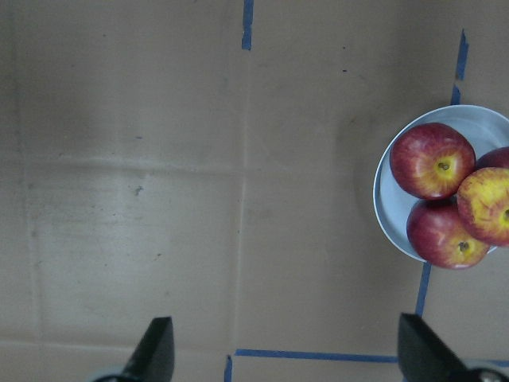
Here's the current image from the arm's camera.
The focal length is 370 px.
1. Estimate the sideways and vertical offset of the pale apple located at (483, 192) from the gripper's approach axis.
7.5 inches right; 1.5 inches up
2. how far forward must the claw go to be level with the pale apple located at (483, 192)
7.0 inches
